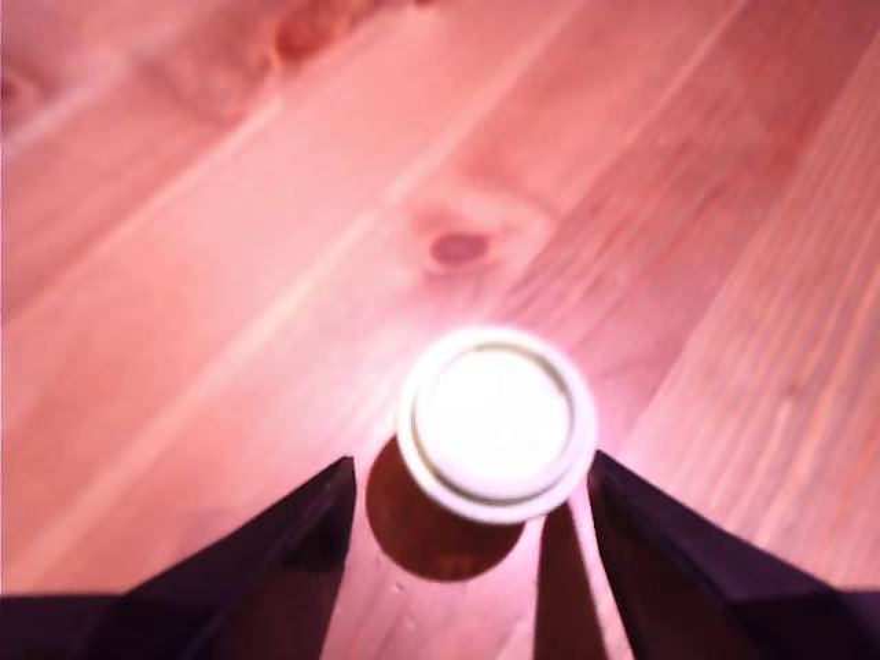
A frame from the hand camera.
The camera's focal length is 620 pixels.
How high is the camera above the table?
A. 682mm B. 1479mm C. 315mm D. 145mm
D
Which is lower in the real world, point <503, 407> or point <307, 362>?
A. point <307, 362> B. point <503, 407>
A
